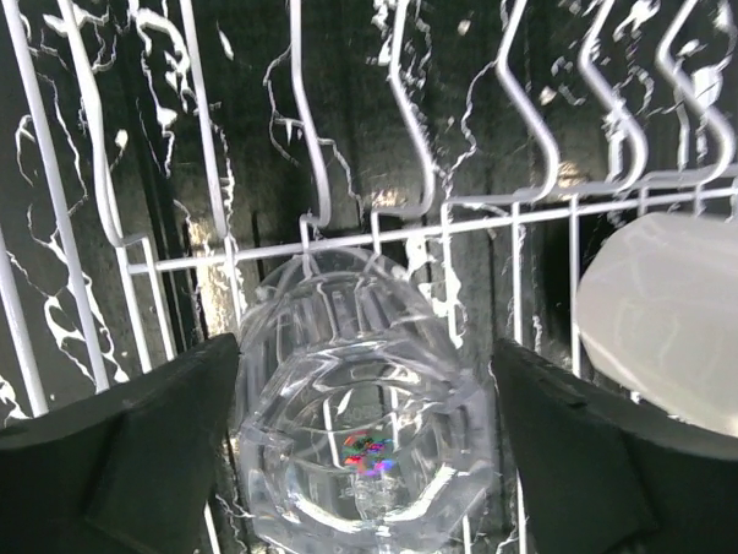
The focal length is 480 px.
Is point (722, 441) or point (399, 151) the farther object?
point (399, 151)

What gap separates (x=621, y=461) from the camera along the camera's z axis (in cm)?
7.6

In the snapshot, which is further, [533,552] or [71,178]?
[533,552]

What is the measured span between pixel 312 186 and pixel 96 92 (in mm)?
97

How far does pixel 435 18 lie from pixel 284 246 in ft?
0.391

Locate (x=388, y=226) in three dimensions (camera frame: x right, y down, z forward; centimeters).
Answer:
(0.9, -2.3, 22.1)

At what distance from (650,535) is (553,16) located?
0.214 m

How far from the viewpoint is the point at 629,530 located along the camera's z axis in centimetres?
7.3

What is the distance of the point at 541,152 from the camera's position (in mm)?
222

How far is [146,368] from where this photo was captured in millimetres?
222

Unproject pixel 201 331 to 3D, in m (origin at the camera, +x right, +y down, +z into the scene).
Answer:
(-0.078, 0.025, 0.222)

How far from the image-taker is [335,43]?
0.205 m

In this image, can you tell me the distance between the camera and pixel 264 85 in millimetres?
205

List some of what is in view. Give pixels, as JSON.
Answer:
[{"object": "clear glass", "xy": [360, 417]}]

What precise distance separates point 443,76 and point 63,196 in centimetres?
17.3

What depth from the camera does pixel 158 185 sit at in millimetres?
208

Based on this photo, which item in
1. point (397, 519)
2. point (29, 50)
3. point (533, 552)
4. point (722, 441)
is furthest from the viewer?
point (533, 552)

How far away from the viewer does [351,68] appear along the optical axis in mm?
207
